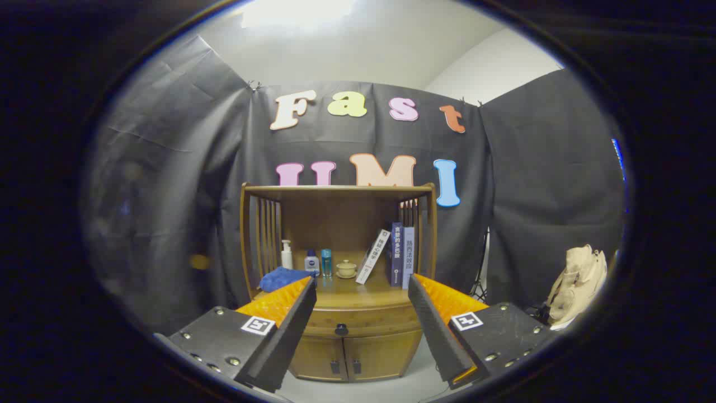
The camera's distance to the white pump bottle at (286, 254) comes out to 26.7 inches.
The camera's distance to pixel (296, 267) comes out to 30.4 inches.
The camera's distance to the shallow wooden drawer at (358, 320) comes out to 17.4 inches.
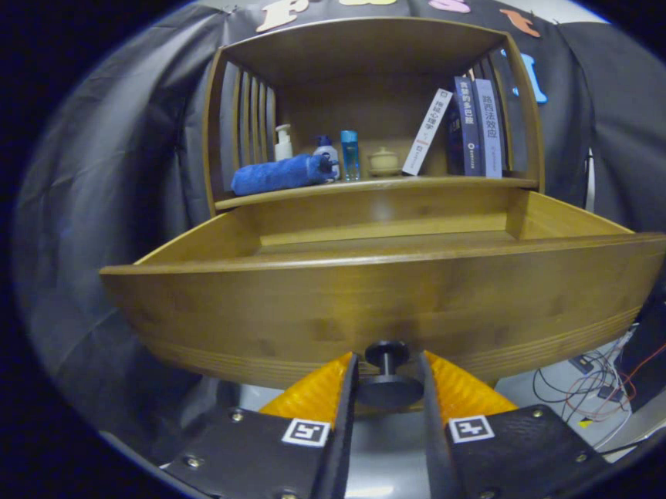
The camera's distance to the drawer at (383, 298) comes out to 5.3 inches.
The camera's distance to pixel (209, 327) comes out to 6.8 inches.
The camera's distance to pixel (215, 308) comes out to 6.4 inches.
